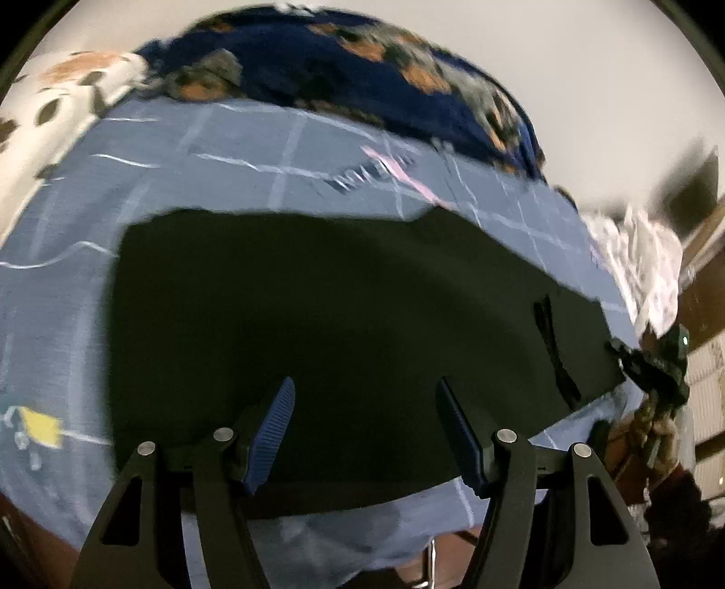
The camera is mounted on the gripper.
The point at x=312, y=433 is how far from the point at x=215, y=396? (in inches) ~2.1in.
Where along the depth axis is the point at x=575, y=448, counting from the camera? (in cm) ~6.1cm.
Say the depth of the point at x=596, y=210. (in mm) ~849mm.
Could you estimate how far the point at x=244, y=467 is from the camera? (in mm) ~63mm.
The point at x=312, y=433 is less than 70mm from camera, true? No.
